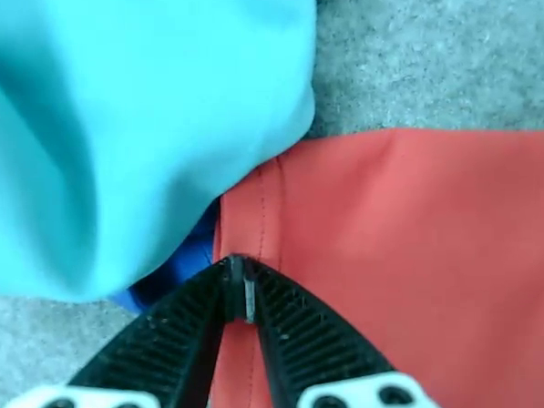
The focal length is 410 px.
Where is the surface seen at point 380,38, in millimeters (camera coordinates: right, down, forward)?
(37, -56, 142)

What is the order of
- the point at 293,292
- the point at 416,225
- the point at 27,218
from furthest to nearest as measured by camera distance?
the point at 416,225 > the point at 293,292 > the point at 27,218

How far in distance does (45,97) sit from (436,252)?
115 mm

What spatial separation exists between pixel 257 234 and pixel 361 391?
0.060 meters

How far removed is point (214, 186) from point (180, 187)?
1.1 cm

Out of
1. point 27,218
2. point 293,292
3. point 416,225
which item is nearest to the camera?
point 27,218

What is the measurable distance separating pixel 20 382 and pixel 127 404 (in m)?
0.090

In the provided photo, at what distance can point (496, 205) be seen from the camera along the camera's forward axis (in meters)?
0.132

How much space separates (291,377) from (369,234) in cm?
6.1

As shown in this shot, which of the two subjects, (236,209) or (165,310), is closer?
(165,310)

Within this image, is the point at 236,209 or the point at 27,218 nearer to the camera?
the point at 27,218

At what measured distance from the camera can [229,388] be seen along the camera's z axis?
0.127 meters

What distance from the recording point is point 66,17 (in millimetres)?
80

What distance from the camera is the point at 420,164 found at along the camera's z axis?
131mm

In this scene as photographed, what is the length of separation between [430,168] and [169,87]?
0.279ft

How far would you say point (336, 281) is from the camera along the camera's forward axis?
0.433ft

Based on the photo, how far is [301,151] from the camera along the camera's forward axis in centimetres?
13.1

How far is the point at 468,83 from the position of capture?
0.463ft

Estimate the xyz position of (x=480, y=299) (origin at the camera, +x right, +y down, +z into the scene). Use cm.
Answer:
(6.5, 3.0, 13.2)

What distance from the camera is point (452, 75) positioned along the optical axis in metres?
0.141

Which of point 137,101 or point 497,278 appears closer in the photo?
point 137,101

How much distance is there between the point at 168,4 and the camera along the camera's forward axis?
85 mm

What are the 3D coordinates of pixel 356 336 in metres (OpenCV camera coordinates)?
(0.019, 0.029, 0.093)
